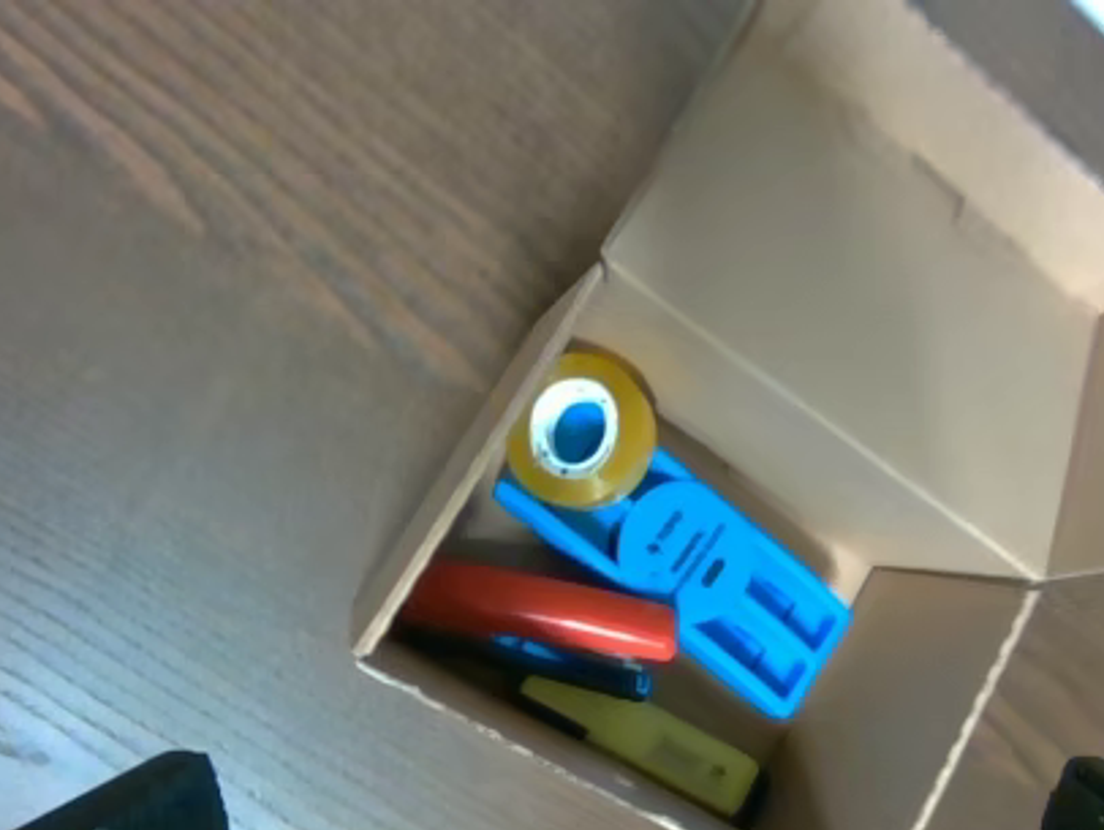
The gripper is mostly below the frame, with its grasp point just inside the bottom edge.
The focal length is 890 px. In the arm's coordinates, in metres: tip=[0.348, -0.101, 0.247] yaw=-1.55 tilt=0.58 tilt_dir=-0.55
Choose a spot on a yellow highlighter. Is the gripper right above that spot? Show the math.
Yellow highlighter: at (702, 766)
Spot straight below the gripper: (406, 603)
Error right in the picture ≈ 0.118 m
Error up in the picture ≈ -0.068 m
Picture right, in the arm's axes = (cos(yaw), sin(yaw)) = (cos(-1.55), sin(-1.55)) = (0.021, -1.000)
Picture up, in the arm's axes = (-sin(yaw), cos(yaw)) = (1.000, 0.021)
Move = error right · picture right + error up · picture up = 0.118 · (0.021, -1.000) + (-0.068) · (1.000, 0.021) = (-0.066, -0.119) m
New position = tip + move = (0.348, -0.101) + (-0.066, -0.119) = (0.282, -0.220) m
Distance to move = √((-0.066)² + (-0.119)²) = 0.136 m
Lined up (within 0.02 m)? 0.136 ≥ 0.02, so no
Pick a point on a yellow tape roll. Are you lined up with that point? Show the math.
Yellow tape roll: at (580, 444)
Spot straight below the gripper: (406, 603)
Error right in the picture ≈ 0.059 m
Error up in the picture ≈ 0.057 m
Picture right, in the arm's axes = (cos(yaw), sin(yaw)) = (cos(-1.55), sin(-1.55)) = (0.021, -1.000)
Picture up, in the arm's axes = (-sin(yaw), cos(yaw)) = (1.000, 0.021)
Move = error right · picture right + error up · picture up = 0.059 · (0.021, -1.000) + 0.057 · (1.000, 0.021) = (0.058, -0.058) m
New position = tip + move = (0.348, -0.101) + (0.058, -0.058) = (0.406, -0.159) m
Distance to move = √(0.058² + (-0.058)²) = 0.082 m
Lined up (within 0.02 m)? 0.082 ≥ 0.02, so no
